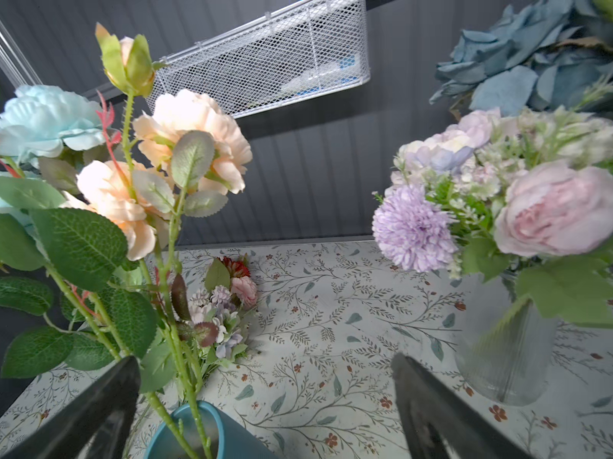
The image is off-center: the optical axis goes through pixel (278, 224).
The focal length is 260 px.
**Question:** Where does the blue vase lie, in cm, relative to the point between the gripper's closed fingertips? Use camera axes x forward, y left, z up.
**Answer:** (11.4, 2.6, -11.7)

